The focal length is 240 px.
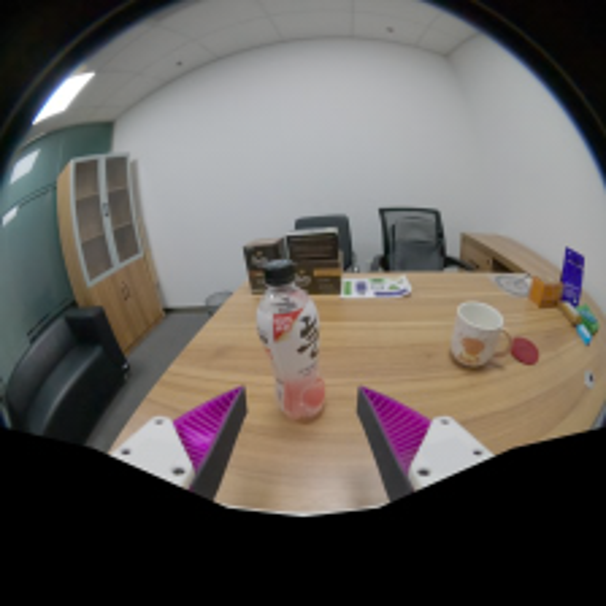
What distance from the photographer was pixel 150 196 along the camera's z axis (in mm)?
1770

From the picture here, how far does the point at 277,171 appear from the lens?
5.224 feet

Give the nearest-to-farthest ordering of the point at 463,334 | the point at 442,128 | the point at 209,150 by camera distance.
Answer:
1. the point at 463,334
2. the point at 442,128
3. the point at 209,150

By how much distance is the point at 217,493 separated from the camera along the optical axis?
19.2 centimetres

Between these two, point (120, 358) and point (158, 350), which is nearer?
point (120, 358)

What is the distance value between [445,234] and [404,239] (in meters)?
0.704

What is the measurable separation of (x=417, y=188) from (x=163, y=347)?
2.416 metres

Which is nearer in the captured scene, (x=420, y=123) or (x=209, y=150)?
(x=420, y=123)

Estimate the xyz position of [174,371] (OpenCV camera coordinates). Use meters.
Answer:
(-0.259, 0.140, 0.410)

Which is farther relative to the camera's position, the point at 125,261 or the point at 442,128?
the point at 125,261

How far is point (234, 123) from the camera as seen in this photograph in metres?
1.424

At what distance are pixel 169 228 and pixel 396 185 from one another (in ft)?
6.583

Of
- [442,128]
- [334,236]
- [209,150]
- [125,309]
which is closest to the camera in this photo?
[334,236]

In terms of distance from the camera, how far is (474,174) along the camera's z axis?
4.284 ft

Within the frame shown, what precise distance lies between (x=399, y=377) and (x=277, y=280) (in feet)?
0.839

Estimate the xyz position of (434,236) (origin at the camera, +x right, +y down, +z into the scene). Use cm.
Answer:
(76.2, -38.2, 119.2)

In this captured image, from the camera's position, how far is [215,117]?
140.2 cm

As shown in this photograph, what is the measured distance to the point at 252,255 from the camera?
639 mm

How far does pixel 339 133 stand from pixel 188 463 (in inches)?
74.12

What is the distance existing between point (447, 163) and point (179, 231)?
237.1cm

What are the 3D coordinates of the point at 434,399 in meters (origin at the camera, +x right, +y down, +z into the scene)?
(0.192, 0.142, 0.287)

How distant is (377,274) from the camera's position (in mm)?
731

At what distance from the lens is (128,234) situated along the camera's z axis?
5.564 feet
